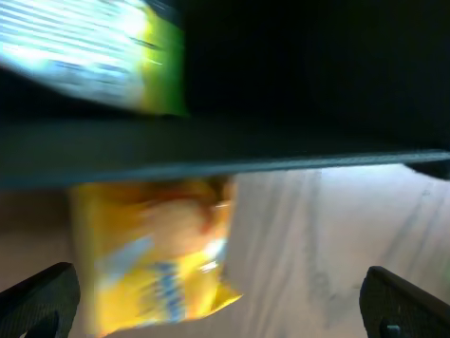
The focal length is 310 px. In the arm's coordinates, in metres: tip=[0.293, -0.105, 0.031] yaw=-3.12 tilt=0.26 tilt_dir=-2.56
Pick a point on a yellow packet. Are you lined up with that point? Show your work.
Yellow packet: pixel (151, 228)
Where the gripper would land: (204, 250)
Offset right in the picture ≈ -0.019 m
Offset up in the picture ≈ 0.010 m
Picture right, in the arm's axes = (cos(yaw), sin(yaw)) = (cos(-3.12), sin(-3.12)) = (-1.000, -0.022)
Picture up, in the arm's axes = (-sin(yaw), cos(yaw)) = (0.022, -1.000)
Move = offset right · picture right + offset up · picture up = -0.019 · (-1.000, -0.022) + 0.010 · (0.022, -1.000) = (0.019, -0.010) m
Target = tip + move = (0.293, -0.105) + (0.019, -0.010) = (0.312, -0.115) m
Length of the move = √(0.019² + (-0.010)²) = 0.021 m
Lined up (within 0.02 m)? 0.021 ≥ 0.02, so no
